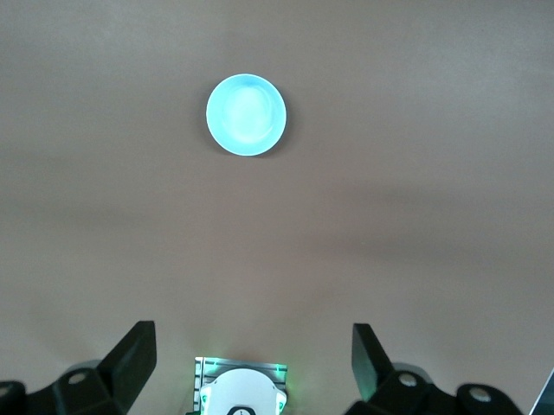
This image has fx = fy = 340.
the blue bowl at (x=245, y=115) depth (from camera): 54.2 centimeters
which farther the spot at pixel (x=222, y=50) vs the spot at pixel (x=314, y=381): the spot at pixel (x=314, y=381)
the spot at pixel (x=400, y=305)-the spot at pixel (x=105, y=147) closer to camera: the spot at pixel (x=105, y=147)
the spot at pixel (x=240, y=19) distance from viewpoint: 49.8 centimeters
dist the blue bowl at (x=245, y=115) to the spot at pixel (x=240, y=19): 14.0 centimeters
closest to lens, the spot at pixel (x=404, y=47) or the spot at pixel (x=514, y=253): the spot at pixel (x=404, y=47)
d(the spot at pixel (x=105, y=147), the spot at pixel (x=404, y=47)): 50.7 centimeters
